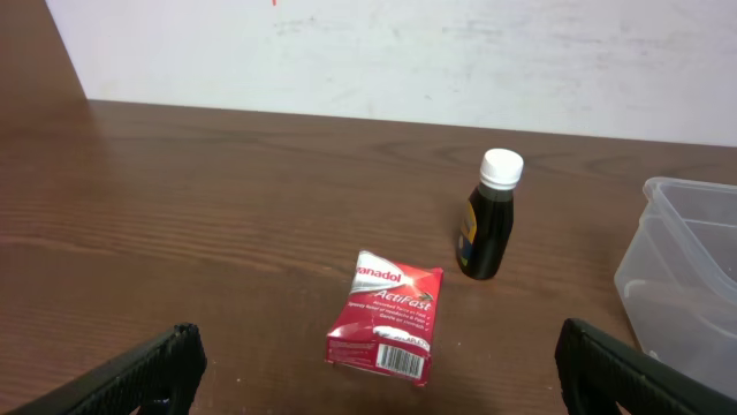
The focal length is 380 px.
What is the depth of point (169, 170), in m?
0.461
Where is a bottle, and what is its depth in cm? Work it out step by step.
Location: (487, 220)
Edge pixels: (467, 207), (512, 220)
Size in pixels = √((512 − 467)² + (220 − 207)²) = 47 px
True size ≈ 3.6 cm
Depth = focal length × true size / size in pixels = 380 × 3.6 / 47 = 29.1 cm
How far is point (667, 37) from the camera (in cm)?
48.2
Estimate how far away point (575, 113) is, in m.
0.553
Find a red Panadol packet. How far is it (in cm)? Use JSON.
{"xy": [380, 336], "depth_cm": 24.1}
